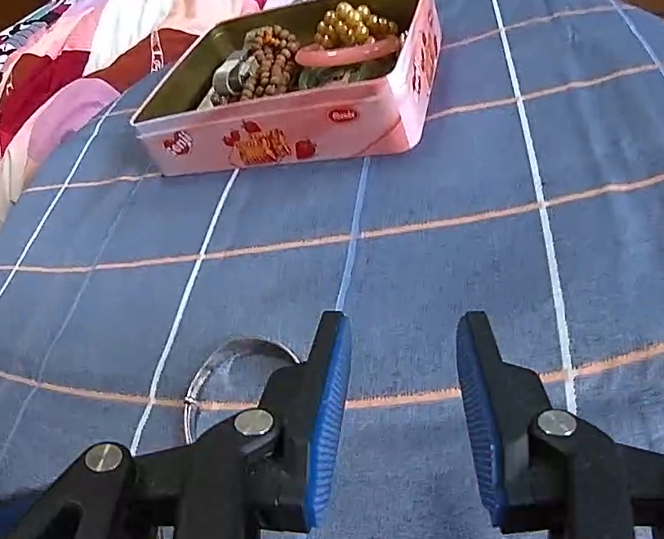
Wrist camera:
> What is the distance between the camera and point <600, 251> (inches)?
approximately 7.2 in
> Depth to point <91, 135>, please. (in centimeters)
approximately 42.0 cm
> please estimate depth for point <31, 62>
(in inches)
approximately 34.0 in
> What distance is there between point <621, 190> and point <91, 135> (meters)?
approximately 0.430 m
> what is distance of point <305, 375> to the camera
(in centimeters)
approximately 9.8 cm
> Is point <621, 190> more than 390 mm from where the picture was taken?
no
